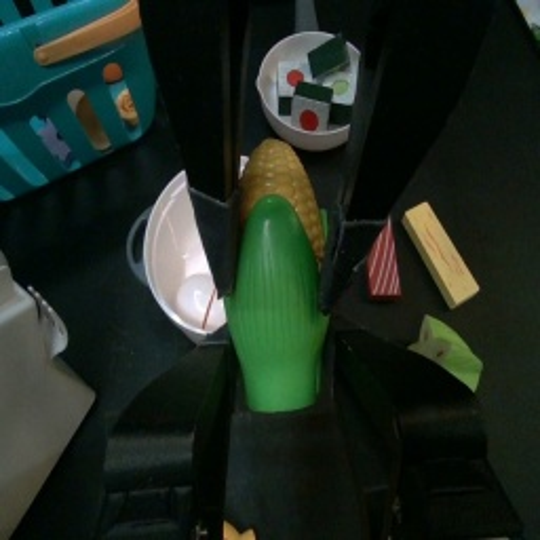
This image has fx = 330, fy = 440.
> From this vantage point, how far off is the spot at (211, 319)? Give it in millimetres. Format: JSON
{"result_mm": 216}
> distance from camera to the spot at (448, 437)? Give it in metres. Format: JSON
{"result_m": 0.072}
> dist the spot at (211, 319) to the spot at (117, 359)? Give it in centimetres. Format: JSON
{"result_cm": 8.1}
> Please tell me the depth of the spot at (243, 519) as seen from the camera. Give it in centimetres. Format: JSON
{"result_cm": 20.6}
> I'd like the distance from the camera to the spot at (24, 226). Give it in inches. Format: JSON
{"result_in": 11.0}
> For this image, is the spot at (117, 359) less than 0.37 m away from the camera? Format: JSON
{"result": true}
